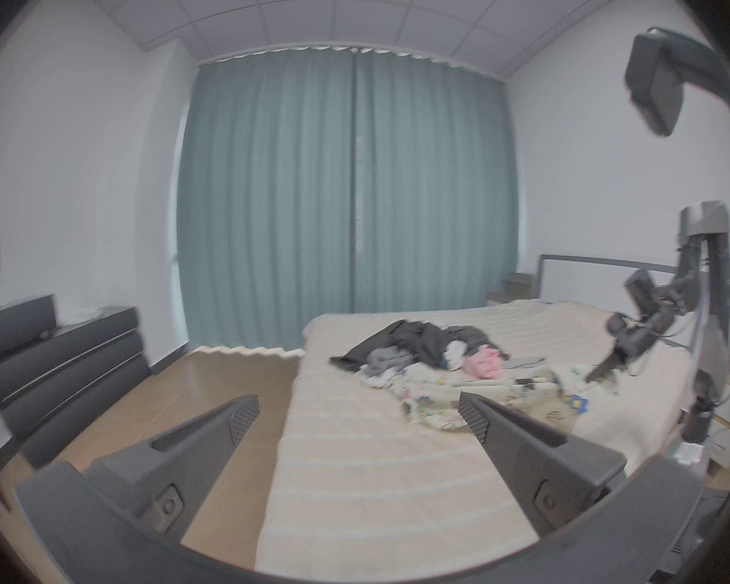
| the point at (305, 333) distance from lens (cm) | 138.1 |
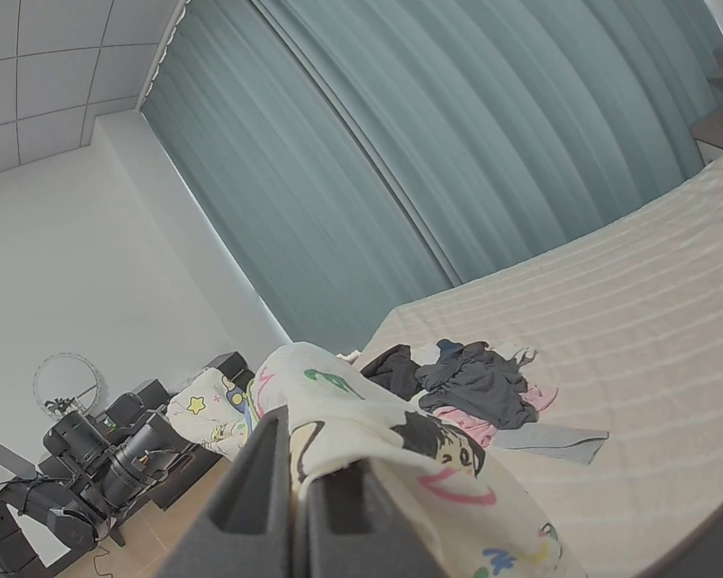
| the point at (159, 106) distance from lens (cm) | 218.5 |
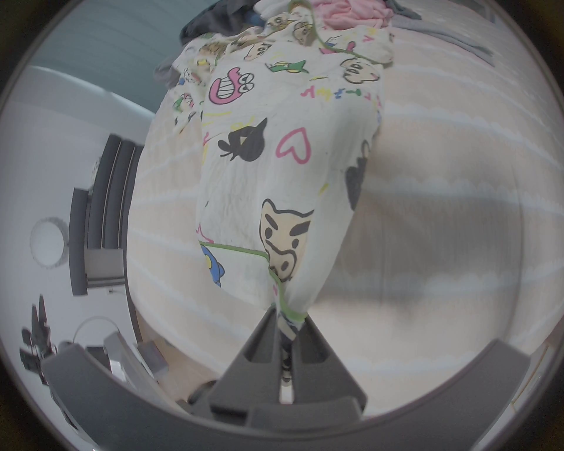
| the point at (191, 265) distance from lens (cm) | 17.5 |
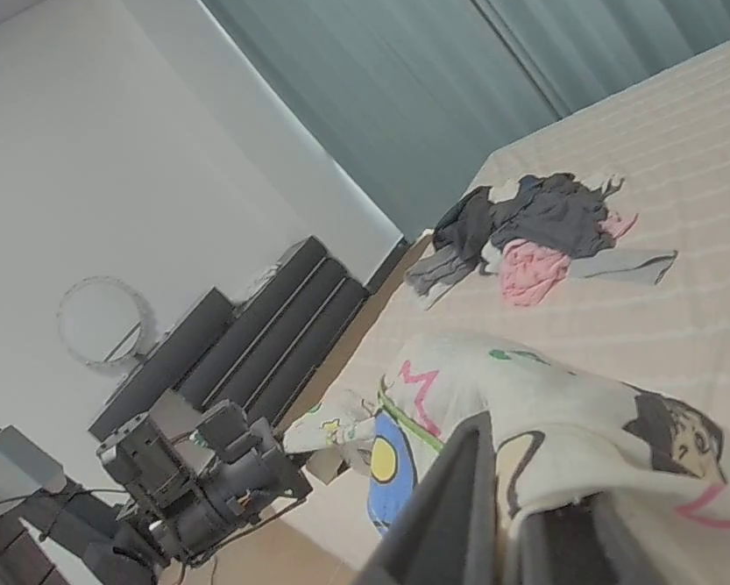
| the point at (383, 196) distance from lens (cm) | 299.4 |
